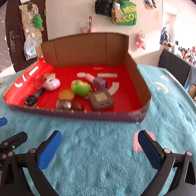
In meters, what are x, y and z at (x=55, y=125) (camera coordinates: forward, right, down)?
(0.168, -0.087, 0.055)

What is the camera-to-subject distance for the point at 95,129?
16.4 cm

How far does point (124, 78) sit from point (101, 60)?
13.5 centimetres

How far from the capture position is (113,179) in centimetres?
9.4

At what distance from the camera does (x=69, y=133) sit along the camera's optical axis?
6.17 inches

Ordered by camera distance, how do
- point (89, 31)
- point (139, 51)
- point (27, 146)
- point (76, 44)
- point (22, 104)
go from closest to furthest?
point (27, 146) < point (22, 104) < point (76, 44) < point (89, 31) < point (139, 51)

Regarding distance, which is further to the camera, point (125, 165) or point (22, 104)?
point (22, 104)

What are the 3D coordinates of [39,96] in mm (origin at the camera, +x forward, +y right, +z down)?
(232, -169, -7)

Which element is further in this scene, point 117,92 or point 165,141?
point 117,92

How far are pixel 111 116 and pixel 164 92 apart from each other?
0.218 metres

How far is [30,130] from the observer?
15.5cm

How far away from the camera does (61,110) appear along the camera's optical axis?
0.143 meters

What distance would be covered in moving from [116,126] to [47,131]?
5.38 inches

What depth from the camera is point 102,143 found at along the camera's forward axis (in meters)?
0.142

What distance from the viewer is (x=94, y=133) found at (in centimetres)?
15.6

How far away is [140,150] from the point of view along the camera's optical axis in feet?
0.414

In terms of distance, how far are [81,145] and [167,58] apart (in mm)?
1541
